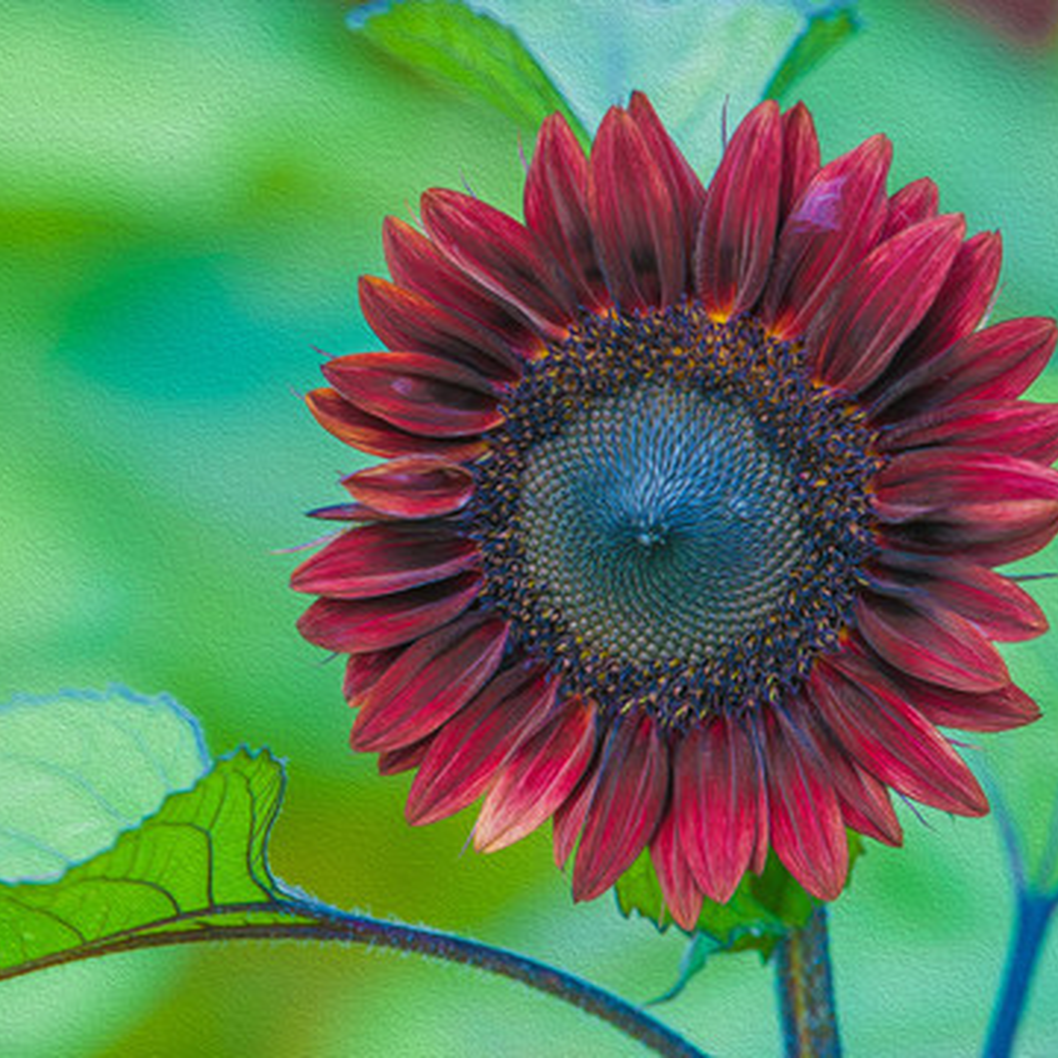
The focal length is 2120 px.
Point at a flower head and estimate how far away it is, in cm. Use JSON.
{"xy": [689, 506], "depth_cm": 35.7}
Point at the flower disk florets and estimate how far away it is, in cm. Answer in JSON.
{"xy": [674, 512], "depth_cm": 35.6}
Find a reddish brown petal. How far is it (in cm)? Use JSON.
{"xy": [968, 483], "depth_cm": 34.3}
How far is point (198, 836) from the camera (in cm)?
36.8
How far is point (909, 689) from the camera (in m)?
0.36
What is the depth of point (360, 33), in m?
0.44
